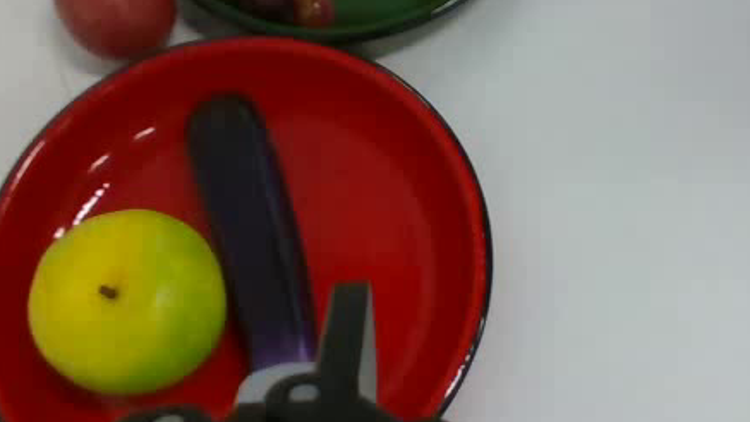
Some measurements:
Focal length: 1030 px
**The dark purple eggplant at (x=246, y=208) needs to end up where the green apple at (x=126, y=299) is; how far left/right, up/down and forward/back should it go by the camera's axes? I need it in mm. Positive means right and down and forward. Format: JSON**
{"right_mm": -42, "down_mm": 37, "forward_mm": -39}

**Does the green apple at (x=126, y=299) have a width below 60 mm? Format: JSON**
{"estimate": false}

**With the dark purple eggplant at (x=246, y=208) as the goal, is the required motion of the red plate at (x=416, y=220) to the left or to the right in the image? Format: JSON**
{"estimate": "left"}

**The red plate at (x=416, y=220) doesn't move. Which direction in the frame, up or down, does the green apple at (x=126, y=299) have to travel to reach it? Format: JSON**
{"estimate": "up"}

